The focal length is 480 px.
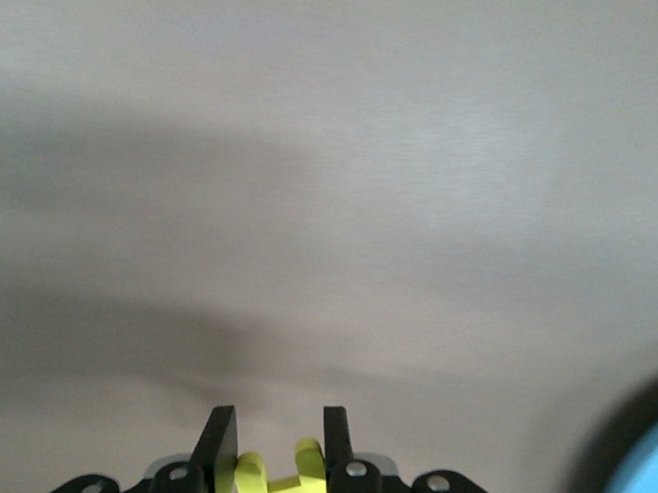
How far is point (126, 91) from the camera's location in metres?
0.190

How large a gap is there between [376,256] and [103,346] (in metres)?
0.130

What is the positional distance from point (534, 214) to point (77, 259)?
0.205m

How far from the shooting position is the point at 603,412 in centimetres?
24.5

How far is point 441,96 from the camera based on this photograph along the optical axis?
0.206 meters

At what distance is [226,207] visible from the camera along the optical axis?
0.203 m

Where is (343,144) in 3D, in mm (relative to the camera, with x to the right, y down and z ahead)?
(6, -43, 205)

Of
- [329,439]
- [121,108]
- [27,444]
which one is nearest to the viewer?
[329,439]

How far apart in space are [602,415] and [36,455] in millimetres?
280

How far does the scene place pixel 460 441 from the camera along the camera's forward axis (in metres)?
0.239

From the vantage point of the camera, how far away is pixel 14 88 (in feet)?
0.606

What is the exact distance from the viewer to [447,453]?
0.239 m

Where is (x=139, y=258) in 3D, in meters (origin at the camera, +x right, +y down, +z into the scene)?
(-0.083, 0.005, 0.203)

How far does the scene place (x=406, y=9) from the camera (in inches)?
7.76

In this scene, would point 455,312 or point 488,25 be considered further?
point 455,312

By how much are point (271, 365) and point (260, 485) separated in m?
0.078

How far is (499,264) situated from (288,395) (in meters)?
0.117

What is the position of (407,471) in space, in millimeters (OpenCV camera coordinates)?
(40, 115, 239)

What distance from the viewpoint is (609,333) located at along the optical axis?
237mm

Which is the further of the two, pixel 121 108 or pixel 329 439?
pixel 121 108

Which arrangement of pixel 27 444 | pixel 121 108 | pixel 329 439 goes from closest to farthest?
pixel 329 439 → pixel 121 108 → pixel 27 444

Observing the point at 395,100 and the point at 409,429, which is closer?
the point at 395,100

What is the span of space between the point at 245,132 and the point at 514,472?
216mm
